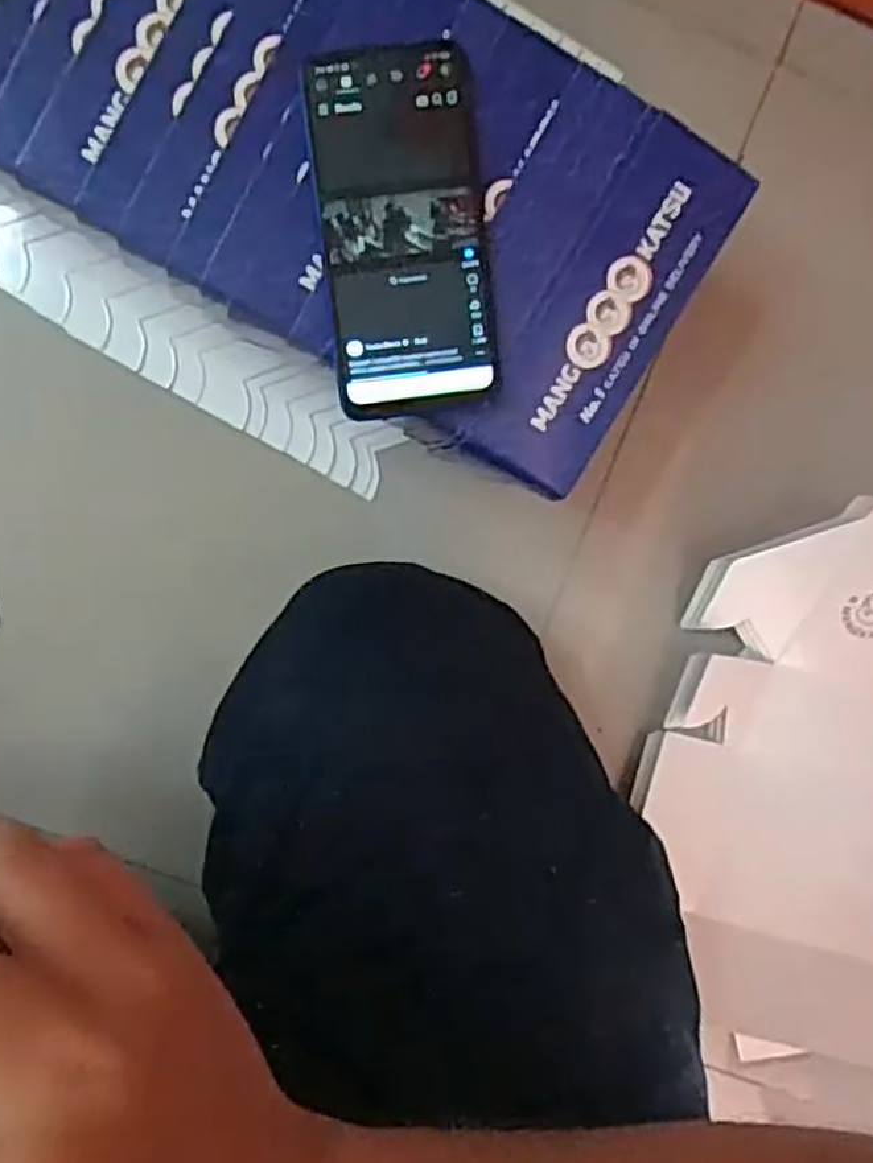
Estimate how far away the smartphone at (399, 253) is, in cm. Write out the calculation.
Edges: (382, 45), (423, 410)
Physical size across the line of sight ≈ 17.3 cm
Size in the image = √((423 - 382)² + (410 - 45)²) = 367 px
Focal length ≈ 910 px
Distance = focal length × physical size / size in the image = 910 × 17.3 / 367 = 42.9 cm
